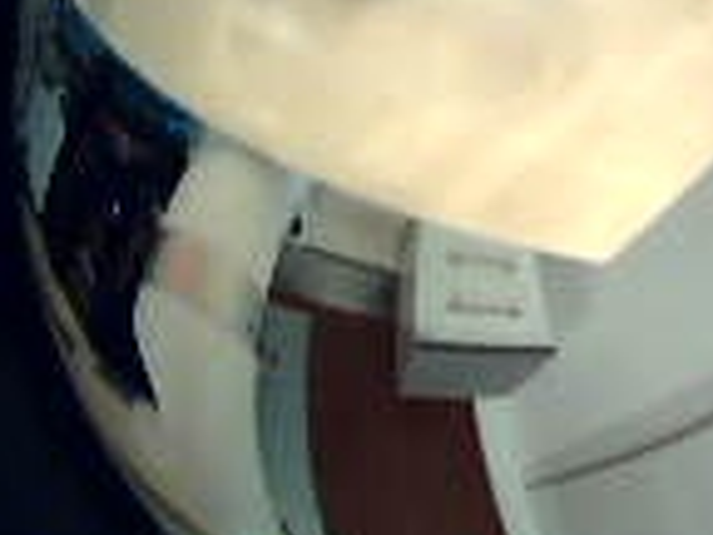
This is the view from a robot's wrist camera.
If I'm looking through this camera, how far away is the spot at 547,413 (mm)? 1243
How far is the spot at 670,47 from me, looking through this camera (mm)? 141
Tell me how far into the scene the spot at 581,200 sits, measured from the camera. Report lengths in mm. 272
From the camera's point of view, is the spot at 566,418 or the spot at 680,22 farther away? spot at 566,418
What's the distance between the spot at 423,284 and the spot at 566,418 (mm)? 592
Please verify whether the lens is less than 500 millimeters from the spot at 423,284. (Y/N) N.
